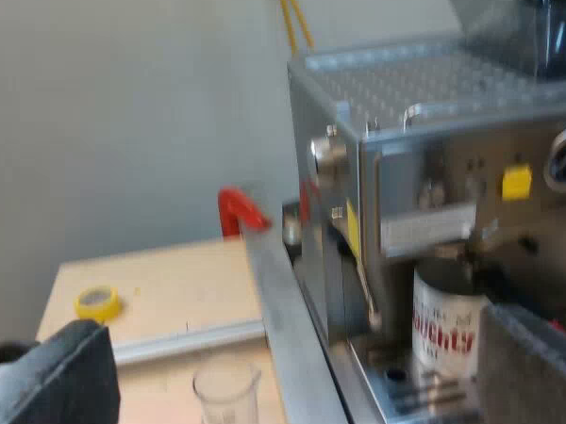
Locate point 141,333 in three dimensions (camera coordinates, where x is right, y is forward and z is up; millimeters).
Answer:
(-178, 723, -154)

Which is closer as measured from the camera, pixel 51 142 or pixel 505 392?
pixel 505 392

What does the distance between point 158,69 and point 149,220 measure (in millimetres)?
265

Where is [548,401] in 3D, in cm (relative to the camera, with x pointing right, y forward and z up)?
(4.3, 9.2, -3.1)

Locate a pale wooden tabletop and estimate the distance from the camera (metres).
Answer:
[174,283], 0.815 metres

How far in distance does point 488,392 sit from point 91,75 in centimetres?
90.2

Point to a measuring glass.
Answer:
(226, 394)

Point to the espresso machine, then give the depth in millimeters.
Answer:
[427, 127], 366 millimeters

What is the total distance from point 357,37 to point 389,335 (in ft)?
1.962

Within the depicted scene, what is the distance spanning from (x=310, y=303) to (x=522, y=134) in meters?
0.336

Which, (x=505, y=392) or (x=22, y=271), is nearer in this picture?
(x=505, y=392)

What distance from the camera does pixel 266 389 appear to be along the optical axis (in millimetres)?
618

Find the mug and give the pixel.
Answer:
[444, 330]

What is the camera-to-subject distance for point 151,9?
88.9 cm

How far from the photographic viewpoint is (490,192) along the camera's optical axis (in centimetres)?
39.7

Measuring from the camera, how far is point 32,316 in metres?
1.054

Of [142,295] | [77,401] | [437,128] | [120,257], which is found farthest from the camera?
[120,257]

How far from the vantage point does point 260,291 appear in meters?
0.687

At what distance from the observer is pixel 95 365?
10.8 centimetres

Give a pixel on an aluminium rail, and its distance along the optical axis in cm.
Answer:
(287, 316), 64.0 cm

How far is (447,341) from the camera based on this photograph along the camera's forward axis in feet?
1.656

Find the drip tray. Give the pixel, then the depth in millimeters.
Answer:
(407,396), 513 millimeters

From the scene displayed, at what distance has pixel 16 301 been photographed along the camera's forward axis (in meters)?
1.038
